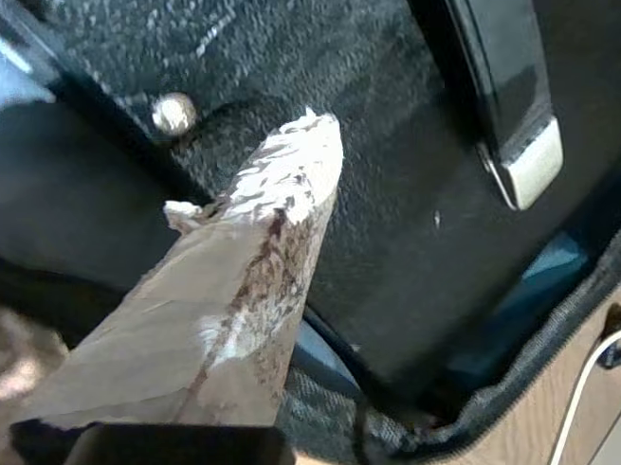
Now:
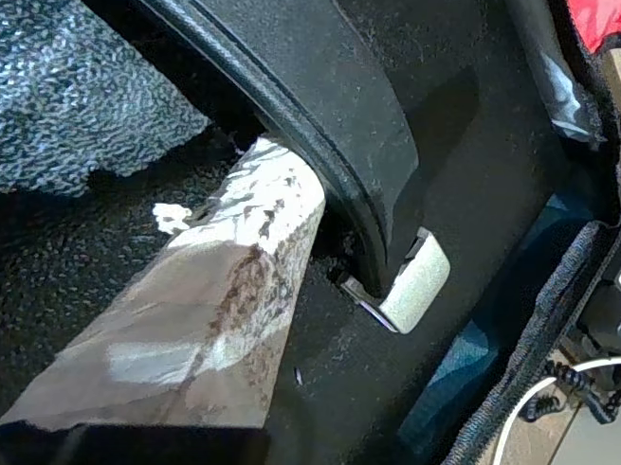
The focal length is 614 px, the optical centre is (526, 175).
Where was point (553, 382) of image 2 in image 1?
out of view
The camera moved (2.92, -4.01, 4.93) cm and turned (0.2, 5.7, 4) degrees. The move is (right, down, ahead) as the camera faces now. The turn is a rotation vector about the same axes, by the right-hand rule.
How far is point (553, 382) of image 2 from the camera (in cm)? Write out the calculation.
Match in image 1: out of view, so can't triangulate
Estimated depth ≈ 59.4 cm
